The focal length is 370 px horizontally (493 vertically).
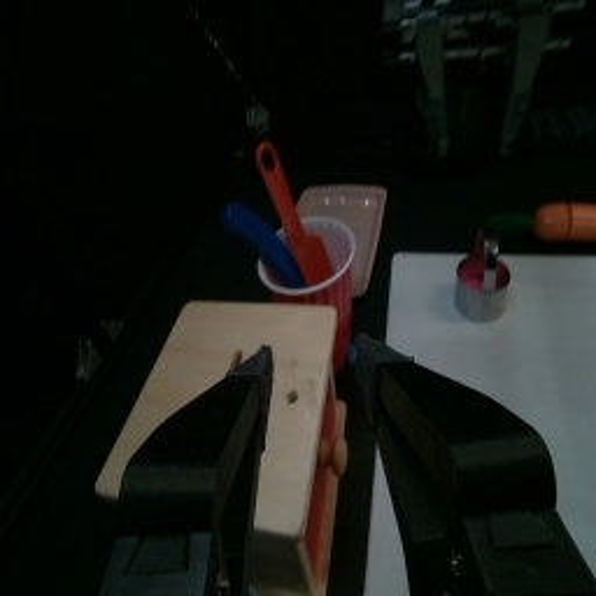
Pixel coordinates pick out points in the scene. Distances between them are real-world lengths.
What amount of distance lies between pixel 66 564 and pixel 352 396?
11.65 inches

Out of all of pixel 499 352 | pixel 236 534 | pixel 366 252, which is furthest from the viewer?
pixel 366 252

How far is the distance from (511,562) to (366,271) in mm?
430

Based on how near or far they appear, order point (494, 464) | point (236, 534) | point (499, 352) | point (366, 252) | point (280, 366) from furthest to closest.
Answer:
1. point (366, 252)
2. point (499, 352)
3. point (280, 366)
4. point (236, 534)
5. point (494, 464)

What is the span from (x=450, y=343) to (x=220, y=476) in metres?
0.362

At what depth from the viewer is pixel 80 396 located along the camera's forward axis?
0.450 meters

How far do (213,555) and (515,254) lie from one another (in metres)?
0.495

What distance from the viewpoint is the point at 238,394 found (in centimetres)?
10.1

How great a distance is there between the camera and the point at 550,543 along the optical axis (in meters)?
0.067

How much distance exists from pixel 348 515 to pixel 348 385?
10.6 centimetres

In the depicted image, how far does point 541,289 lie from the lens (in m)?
0.409

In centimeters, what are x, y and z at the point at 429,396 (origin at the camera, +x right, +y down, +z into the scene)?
(3.3, 1.9, 9.2)

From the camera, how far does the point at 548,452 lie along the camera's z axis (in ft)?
0.237

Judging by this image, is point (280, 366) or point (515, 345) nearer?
point (280, 366)

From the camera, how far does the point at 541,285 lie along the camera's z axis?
1.355 ft

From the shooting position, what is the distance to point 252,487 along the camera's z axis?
0.110m

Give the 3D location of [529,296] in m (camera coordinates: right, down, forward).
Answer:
(0.261, -0.001, 0.406)

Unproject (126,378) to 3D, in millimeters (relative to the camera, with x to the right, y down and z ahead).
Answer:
(-218, 76, 460)

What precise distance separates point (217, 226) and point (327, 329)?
0.402 m

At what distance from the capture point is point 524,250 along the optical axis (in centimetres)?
46.5

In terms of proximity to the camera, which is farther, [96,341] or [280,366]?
[96,341]

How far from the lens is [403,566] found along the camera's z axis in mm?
274
